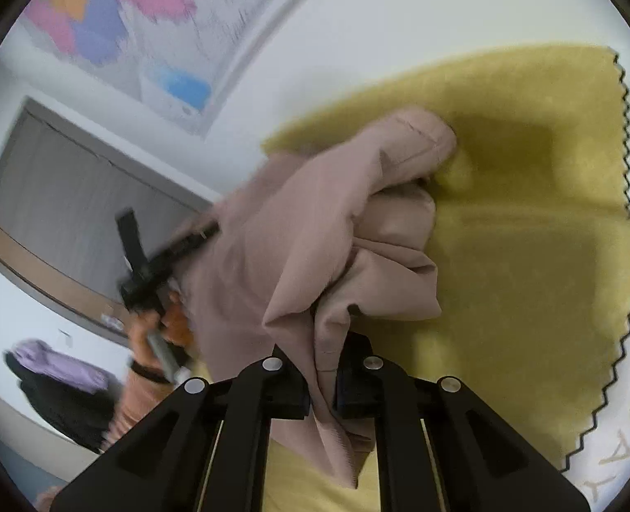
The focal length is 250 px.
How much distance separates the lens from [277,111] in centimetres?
27.7

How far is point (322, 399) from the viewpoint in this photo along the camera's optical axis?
0.269ft

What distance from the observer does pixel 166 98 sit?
335 mm

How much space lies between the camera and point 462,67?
0.319 feet

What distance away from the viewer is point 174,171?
3.403 feet

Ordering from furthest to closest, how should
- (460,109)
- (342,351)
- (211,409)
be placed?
(460,109)
(342,351)
(211,409)

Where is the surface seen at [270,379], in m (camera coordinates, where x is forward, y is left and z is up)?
(0.074, 0.015, -0.040)

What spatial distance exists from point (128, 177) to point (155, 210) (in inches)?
9.15

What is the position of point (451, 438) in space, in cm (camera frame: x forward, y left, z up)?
(4.8, -3.6, -5.0)

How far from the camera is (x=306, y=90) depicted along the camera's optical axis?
0.22 metres

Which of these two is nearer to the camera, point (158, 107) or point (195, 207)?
point (158, 107)

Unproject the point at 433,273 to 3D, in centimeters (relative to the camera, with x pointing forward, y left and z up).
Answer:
(12.4, -6.3, -0.9)

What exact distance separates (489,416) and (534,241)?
0.12 metres

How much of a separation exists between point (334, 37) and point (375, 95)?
0.06m

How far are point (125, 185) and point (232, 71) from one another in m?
1.10

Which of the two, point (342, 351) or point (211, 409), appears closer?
point (211, 409)

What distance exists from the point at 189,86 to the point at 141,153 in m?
0.94

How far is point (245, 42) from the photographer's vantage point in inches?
6.67

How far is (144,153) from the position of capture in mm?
935

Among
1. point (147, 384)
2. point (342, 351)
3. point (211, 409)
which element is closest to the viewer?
point (211, 409)

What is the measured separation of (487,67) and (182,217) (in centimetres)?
128.9

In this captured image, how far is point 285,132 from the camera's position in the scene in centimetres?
28.7

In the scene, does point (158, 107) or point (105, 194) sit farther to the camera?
point (105, 194)
